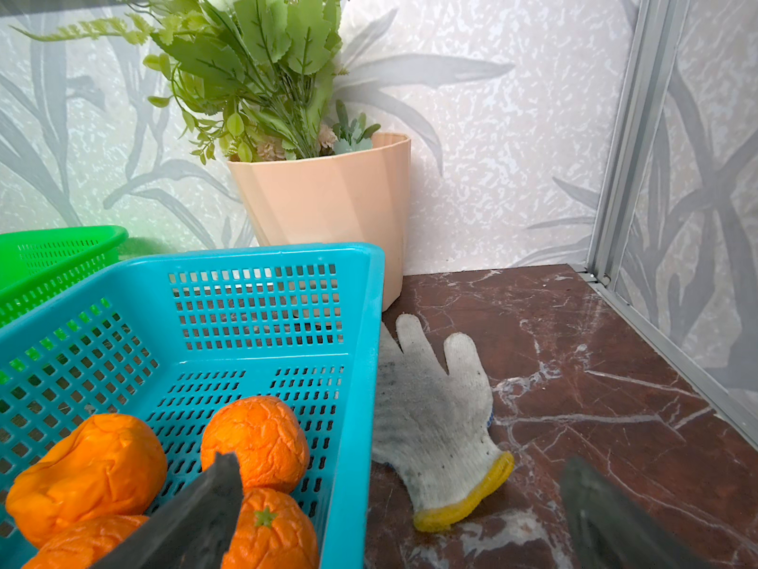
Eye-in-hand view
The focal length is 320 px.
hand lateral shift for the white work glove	right: 3.1 cm
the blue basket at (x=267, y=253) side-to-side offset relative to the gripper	left: 11.9 cm
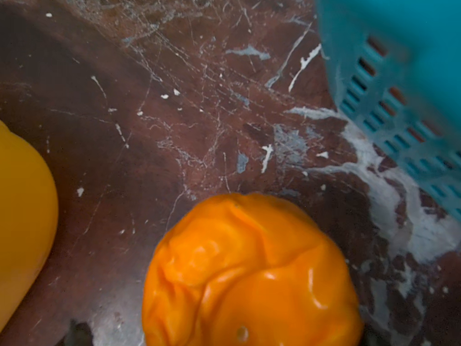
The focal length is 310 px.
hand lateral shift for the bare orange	right: 0.8 cm
